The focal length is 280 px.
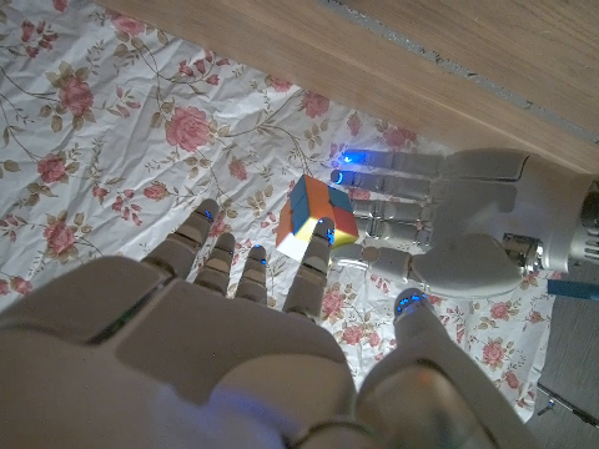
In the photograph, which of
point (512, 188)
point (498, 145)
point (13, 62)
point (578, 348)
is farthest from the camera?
point (578, 348)

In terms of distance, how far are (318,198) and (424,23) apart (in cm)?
24.1

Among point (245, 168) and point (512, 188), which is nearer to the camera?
point (512, 188)

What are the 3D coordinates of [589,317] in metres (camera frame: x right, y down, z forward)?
(1.474, 0.444, 1.527)

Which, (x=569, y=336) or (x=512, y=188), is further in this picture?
(x=569, y=336)

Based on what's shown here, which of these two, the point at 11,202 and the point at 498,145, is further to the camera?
the point at 498,145

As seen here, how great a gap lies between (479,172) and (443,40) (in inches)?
7.89

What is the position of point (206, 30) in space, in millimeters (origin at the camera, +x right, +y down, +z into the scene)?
(-154, -293, 458)

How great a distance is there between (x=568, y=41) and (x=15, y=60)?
2.486 ft

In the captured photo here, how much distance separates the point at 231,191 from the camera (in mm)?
577

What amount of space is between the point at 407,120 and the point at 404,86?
15.5 centimetres

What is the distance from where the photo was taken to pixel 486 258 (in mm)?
194

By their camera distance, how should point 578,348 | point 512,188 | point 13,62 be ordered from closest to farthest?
point 512,188
point 13,62
point 578,348

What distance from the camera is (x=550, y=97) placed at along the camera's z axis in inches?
16.19

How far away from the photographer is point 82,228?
50.2cm

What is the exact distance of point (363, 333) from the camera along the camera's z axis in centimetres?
69.0

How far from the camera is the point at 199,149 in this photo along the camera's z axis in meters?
0.55

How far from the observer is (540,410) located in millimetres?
1588

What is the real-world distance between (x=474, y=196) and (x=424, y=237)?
0.05m

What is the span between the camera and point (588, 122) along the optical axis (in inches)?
17.96

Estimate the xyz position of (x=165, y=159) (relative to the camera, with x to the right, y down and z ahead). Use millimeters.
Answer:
(-263, -117, 532)

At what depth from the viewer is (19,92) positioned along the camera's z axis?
17.64 inches

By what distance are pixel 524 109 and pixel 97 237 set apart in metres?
0.75
